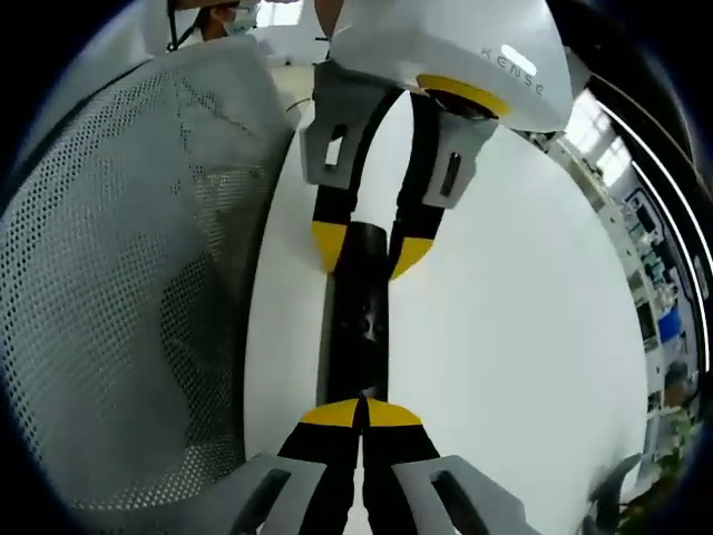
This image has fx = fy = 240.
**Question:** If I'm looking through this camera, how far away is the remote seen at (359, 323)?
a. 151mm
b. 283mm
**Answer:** a

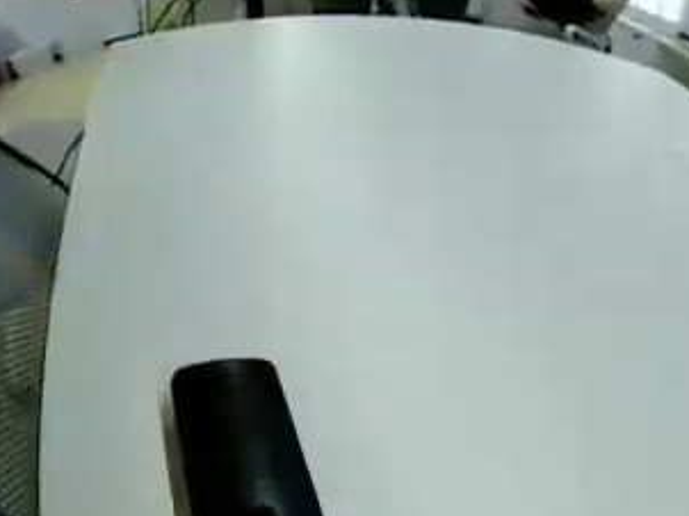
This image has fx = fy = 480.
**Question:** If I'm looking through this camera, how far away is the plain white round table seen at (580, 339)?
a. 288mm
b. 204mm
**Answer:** b

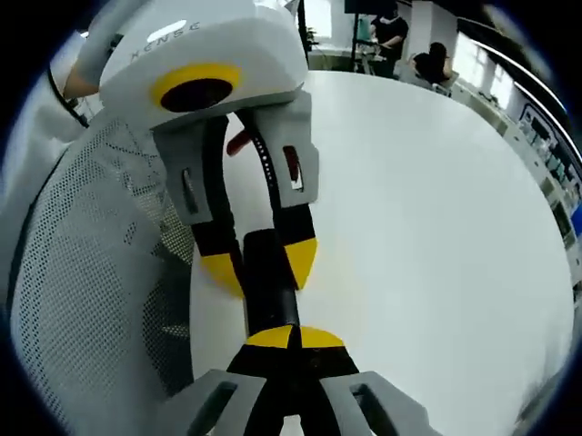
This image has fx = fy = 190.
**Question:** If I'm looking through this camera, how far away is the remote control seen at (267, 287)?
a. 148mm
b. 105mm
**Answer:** a

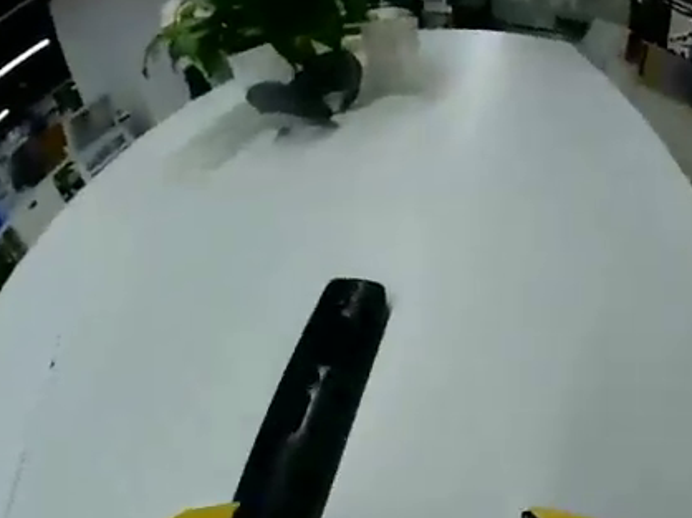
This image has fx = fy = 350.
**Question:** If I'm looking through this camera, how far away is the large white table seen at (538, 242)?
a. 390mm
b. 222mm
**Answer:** b

